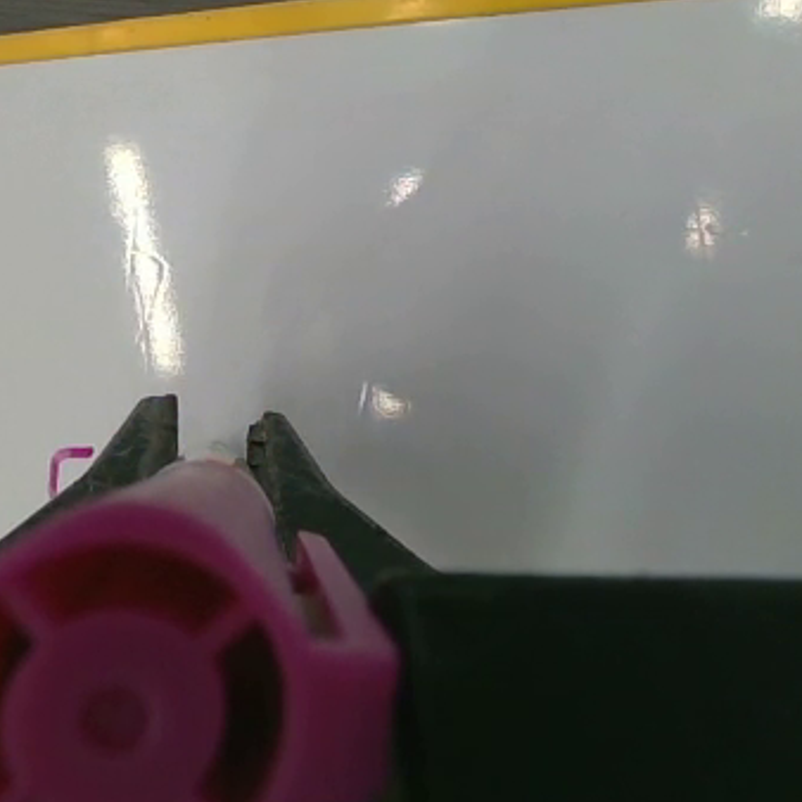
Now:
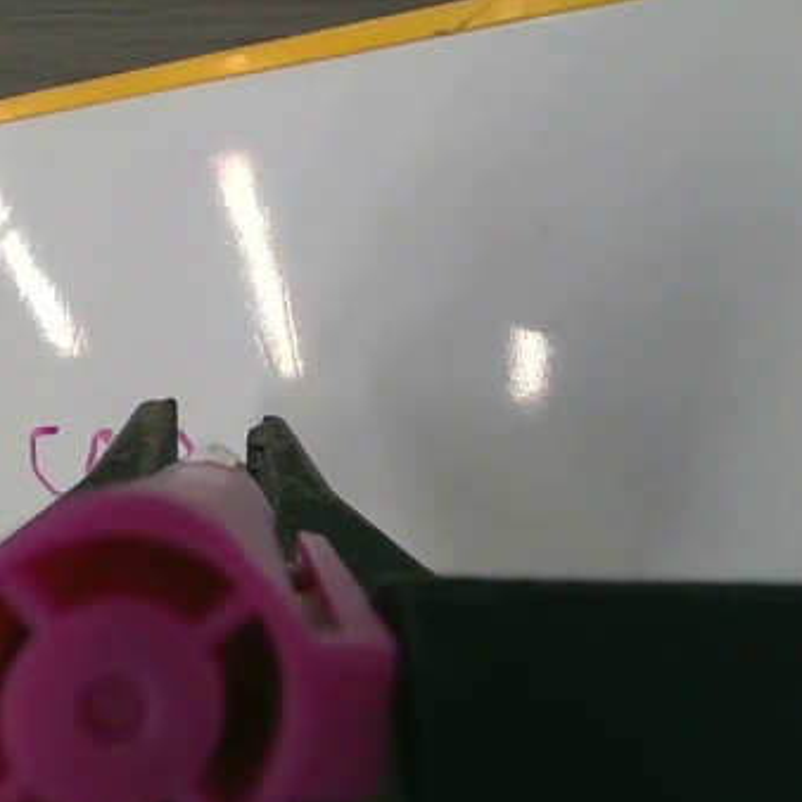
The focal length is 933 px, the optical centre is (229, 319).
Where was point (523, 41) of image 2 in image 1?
out of view
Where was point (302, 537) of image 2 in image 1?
on the gripper
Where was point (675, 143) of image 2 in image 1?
out of view
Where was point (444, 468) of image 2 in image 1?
[622, 530]
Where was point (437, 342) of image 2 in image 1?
[640, 379]
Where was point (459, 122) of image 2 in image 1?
[722, 107]
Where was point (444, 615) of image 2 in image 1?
on the gripper
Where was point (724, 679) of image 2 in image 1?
on the gripper
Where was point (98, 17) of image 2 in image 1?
out of view
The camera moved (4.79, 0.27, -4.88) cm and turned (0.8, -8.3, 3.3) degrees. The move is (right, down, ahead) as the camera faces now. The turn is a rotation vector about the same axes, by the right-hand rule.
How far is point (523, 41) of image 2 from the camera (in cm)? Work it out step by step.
Match in image 1: out of view, so can't triangulate
Depth ≈ 16.5 cm
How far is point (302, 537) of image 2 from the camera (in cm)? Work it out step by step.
Match in image 1: it moves with the camera, so can't triangulate
Depth ≈ 9.1 cm
